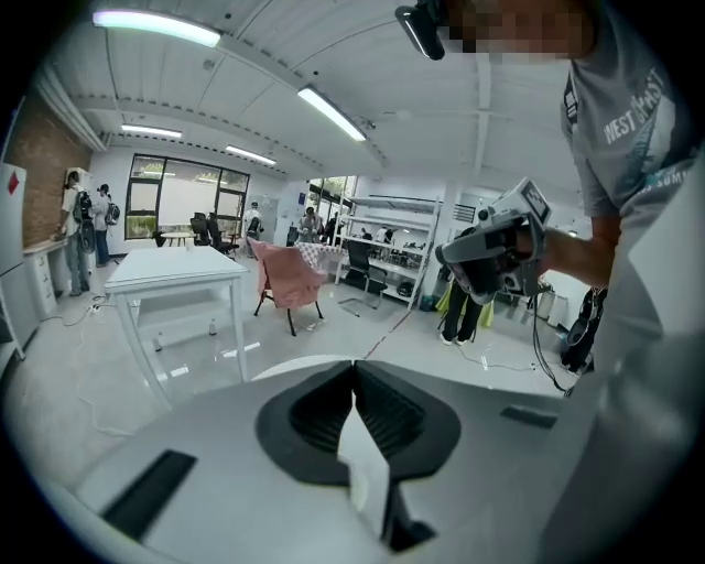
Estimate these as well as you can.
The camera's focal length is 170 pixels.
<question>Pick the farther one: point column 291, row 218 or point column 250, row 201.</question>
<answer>point column 291, row 218</answer>
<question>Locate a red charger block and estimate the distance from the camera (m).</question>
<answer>not in frame</answer>
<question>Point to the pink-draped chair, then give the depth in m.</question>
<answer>column 289, row 278, 1.36 meters</answer>
